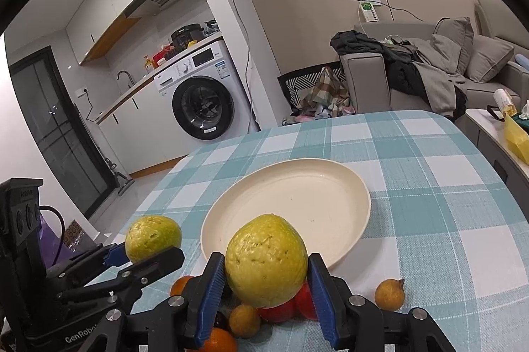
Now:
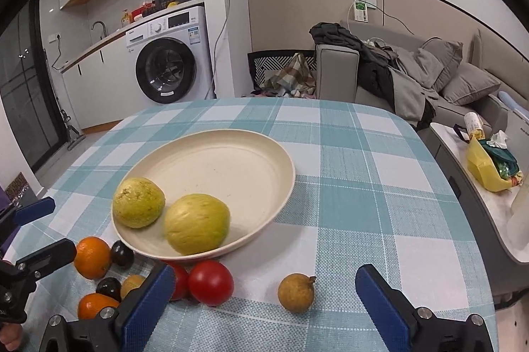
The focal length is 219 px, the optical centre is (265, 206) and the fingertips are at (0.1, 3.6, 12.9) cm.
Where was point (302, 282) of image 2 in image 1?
[394, 286]
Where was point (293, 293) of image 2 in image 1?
[389, 296]
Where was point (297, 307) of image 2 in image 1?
[393, 307]
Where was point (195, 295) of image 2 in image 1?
[303, 313]
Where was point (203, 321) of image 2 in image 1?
[310, 335]
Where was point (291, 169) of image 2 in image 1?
[364, 188]
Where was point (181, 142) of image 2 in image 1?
[253, 177]
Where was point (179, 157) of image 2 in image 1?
[254, 192]
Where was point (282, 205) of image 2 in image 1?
[366, 222]
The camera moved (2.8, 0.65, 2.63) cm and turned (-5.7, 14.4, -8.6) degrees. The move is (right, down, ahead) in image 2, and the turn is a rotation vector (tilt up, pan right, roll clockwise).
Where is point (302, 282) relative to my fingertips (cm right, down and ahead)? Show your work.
In image 1: (394, 286)
Lens distortion: too large to triangulate
Depth ≈ 13.8 cm
Right of the camera ≈ 2.4 cm
Down from the camera ≈ 5.1 cm
Offset = (right, down, depth) - fingertips = (2.4, 5.1, 13.8) - (0.1, 3.6, 12.9) = (2.3, 1.5, 0.9) cm
Between the fingers? maybe
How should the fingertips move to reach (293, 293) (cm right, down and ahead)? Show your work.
In image 1: (389, 296)
Lens distortion: too large to triangulate
Depth ≈ 13.3 cm
Right of the camera ≈ 1.8 cm
Down from the camera ≈ 5.7 cm
Offset = (right, down, depth) - fingertips = (1.8, 5.7, 13.3) - (0.1, 3.6, 12.9) = (1.7, 2.1, 0.4) cm
Between the fingers? no
